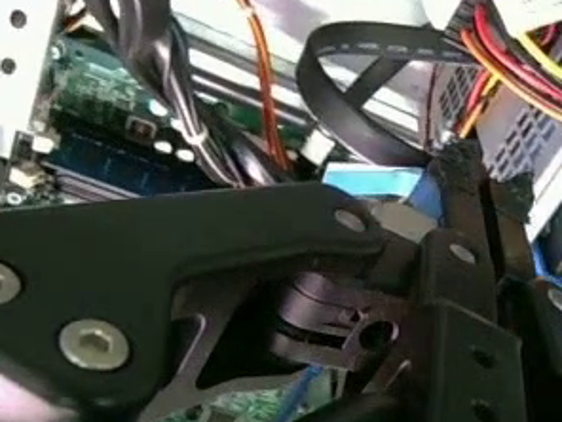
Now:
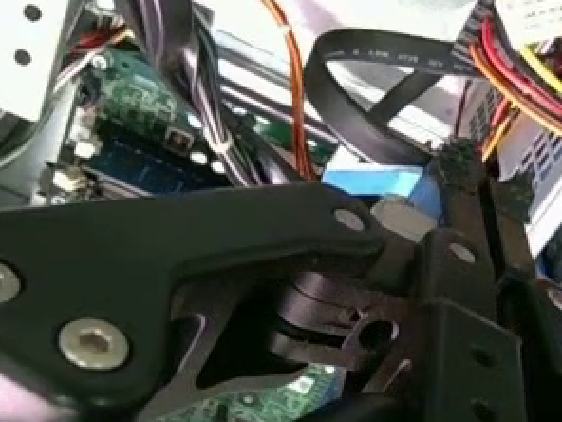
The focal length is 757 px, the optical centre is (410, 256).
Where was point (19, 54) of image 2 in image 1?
[5, 63]
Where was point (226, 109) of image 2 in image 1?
[197, 99]
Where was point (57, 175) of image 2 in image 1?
[14, 172]
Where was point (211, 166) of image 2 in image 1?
[176, 154]
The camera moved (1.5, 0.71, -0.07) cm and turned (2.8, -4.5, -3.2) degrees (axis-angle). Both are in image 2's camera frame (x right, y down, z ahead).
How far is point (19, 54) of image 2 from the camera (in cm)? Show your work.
Match in image 1: (5, 63)
Lens distortion: small
Without the rotation = (5, 63) rotated by (-2.8, 4.5, 3.2) degrees = (92, 89)
Parallax in x = 92 - 19 = 73 px
Pixels from centre = 92 - 410 = -318 px
Depth = (focal length * move right - pixels from centre * move ahead) / parallax = (757 * 1.5 - (-318) * (-0.07)) / 73 = (1135.5 - 22.26) / 73 = 1113.24 / 73 = 15.2 cm
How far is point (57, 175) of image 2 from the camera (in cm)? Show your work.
Match in image 1: (14, 172)
Lens distortion: small
Without the rotation = (14, 172) rotated by (-2.8, 4.5, 3.2) degrees = (93, 192)
Parallax in x = 93 - 57 = 36 px
Pixels from centre = 93 - 410 = -317 px
Depth = (focal length * move right - pixels from centre * move ahead) / parallax = (757 * 1.5 - (-317) * (-0.07)) / 36 = (1135.5 - 22.19) / 36 = 1113.31 / 36 = 30.9 cm
